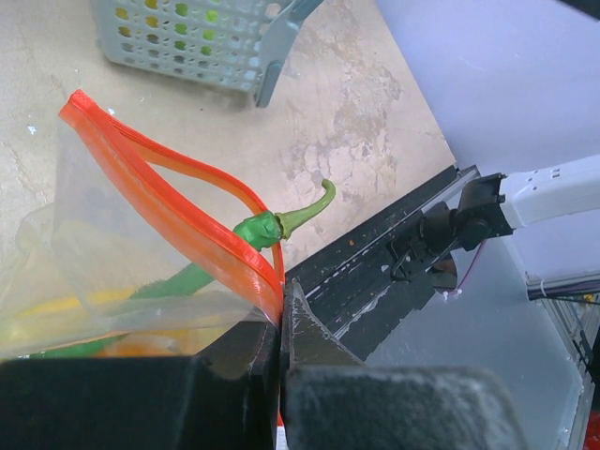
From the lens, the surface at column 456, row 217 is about 53 cm away.
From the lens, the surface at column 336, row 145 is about 55 cm away.
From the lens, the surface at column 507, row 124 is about 72 cm away.
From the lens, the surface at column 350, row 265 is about 50 cm away.
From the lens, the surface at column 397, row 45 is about 77 cm away.
